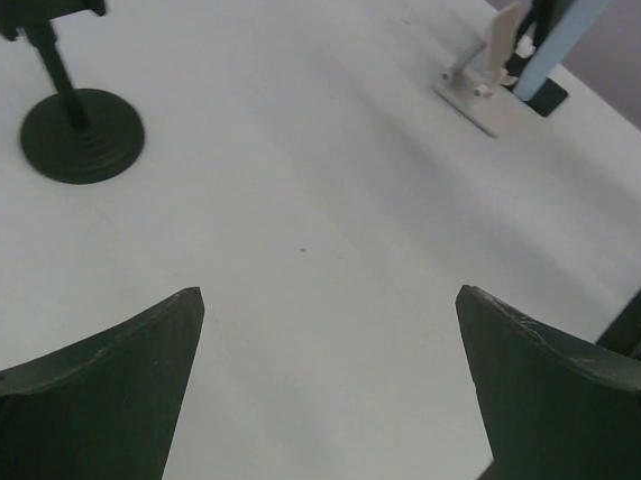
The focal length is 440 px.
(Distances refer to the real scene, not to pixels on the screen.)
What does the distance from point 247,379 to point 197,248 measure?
0.423 ft

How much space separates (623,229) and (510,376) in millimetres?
527

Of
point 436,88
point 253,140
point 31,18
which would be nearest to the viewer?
point 31,18

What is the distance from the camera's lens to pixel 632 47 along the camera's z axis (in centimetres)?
62.7

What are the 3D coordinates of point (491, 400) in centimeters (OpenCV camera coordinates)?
(4.5, 4.3, 11.5)

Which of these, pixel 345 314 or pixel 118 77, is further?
pixel 118 77

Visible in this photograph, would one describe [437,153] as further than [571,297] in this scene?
Yes

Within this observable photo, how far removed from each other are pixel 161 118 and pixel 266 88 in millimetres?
127

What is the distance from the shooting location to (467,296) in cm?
13.4

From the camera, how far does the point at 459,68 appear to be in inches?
21.80

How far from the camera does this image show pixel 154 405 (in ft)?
0.36

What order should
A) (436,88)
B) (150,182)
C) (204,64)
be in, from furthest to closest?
(436,88)
(204,64)
(150,182)

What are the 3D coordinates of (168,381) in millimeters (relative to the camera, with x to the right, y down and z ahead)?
(-41, 39, 120)

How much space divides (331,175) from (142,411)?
39.2 centimetres

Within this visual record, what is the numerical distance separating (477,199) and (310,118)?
214 millimetres

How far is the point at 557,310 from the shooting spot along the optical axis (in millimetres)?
446

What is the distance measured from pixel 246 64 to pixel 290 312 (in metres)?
0.32

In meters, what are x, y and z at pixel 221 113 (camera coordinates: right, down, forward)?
(-0.110, -0.141, 0.489)

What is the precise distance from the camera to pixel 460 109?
0.56m

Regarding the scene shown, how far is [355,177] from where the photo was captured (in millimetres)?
480

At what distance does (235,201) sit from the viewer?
0.44m

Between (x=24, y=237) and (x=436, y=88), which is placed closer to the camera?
(x=24, y=237)

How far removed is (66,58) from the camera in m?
0.49
